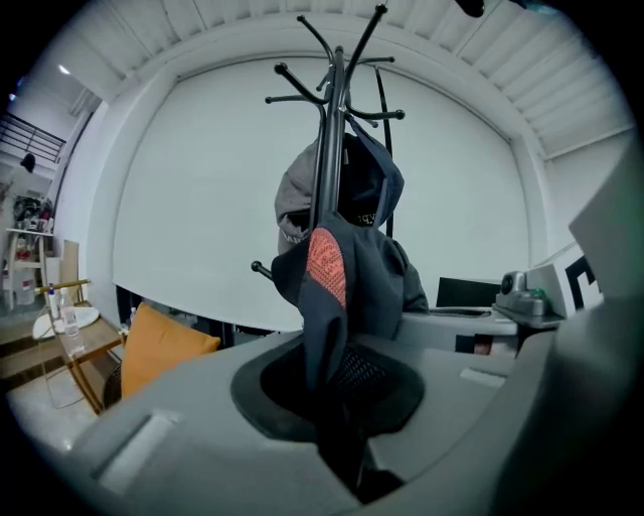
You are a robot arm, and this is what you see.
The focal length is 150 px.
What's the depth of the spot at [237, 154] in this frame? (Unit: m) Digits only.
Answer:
0.587
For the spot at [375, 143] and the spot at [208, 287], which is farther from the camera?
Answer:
spot at [208, 287]
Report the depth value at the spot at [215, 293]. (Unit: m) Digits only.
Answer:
0.569
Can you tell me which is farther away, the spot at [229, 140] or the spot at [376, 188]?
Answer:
spot at [229, 140]
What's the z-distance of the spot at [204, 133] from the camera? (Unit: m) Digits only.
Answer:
0.575
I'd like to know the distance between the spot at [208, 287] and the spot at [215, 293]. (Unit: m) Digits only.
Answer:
0.044
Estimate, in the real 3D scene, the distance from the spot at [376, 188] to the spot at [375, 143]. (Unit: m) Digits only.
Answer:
0.089
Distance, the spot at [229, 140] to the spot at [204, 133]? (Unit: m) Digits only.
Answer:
0.211
